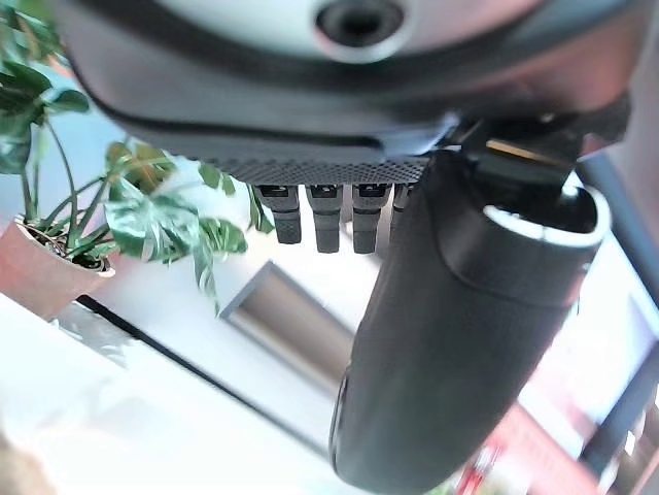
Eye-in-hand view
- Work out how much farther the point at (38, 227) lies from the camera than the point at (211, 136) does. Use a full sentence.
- With the point at (211, 136) set to zero depth, the point at (38, 227) sits at 69.6 cm.
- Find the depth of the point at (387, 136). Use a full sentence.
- The point at (387, 136) has a depth from the camera of 6.1 cm.
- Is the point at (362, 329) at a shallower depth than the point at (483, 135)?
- No.
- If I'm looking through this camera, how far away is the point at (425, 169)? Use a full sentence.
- The scene depth at the point at (425, 169) is 6.7 cm.
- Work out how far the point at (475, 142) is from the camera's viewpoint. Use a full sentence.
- Looking through the camera, the point at (475, 142) is about 5.5 cm away.
